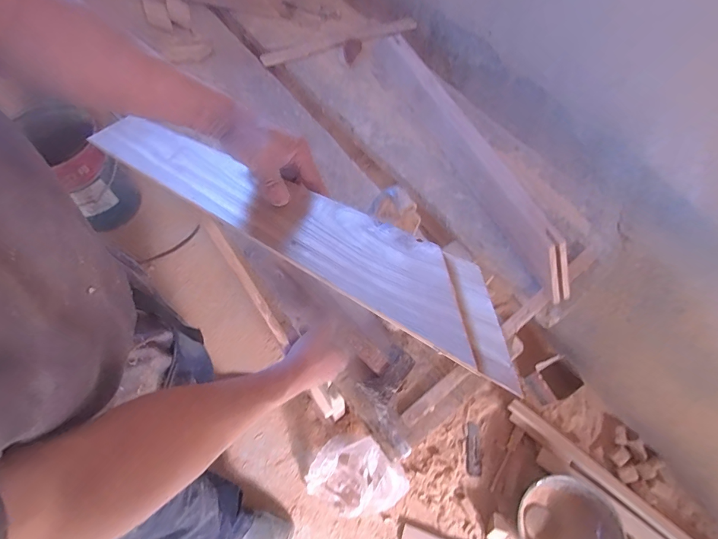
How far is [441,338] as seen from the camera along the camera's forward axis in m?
0.300

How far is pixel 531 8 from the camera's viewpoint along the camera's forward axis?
78.9 cm

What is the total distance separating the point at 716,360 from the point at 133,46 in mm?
1278

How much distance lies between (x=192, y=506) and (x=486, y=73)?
4.001 ft

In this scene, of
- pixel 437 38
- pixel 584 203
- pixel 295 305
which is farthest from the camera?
pixel 437 38

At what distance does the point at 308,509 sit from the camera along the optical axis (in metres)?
1.107

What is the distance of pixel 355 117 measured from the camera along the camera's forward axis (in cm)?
88.5

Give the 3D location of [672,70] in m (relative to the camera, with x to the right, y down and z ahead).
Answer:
(0.519, -0.329, 0.619)

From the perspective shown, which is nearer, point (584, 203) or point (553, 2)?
point (553, 2)

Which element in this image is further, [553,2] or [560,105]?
[560,105]

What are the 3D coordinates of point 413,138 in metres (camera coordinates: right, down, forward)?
(0.128, -0.307, 0.871)

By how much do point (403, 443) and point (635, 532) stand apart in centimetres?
102.8

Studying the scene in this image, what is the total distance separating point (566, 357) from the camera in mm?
1284

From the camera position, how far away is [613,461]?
1.169m

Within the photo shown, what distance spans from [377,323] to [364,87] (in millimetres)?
636

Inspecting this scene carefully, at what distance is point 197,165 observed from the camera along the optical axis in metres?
0.524

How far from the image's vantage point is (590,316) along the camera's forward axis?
3.697 ft

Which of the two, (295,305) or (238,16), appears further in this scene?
(238,16)

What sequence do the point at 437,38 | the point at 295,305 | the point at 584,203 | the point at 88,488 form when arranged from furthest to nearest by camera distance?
the point at 437,38 → the point at 584,203 → the point at 295,305 → the point at 88,488

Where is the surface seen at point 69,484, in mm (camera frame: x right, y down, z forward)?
(-193, 143, 248)

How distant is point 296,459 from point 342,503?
18.8 cm

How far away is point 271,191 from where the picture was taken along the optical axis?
0.425 m

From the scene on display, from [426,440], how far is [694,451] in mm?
748
